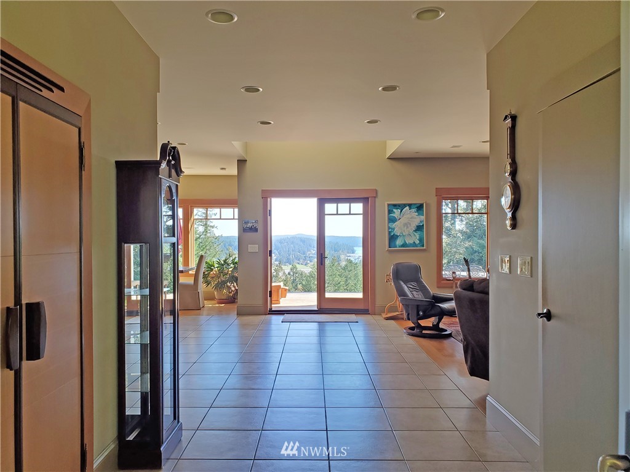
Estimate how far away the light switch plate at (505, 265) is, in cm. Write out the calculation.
Edges: (505, 254), (505, 273)
True size ≈ 13.2 cm
Size in the image = 273 − 254 = 19 px
Focal length ≈ 470 px
Depth = focal length × true size / size in the image = 470 × 13.2 / 19 = 326.5 cm
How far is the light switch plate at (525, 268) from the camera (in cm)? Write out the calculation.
Edges: (525, 255), (525, 276)
True size ≈ 13.2 cm
Size in the image = 276 − 255 = 21 px
Depth = focal length × true size / size in the image = 470 × 13.2 / 21 = 295.4 cm
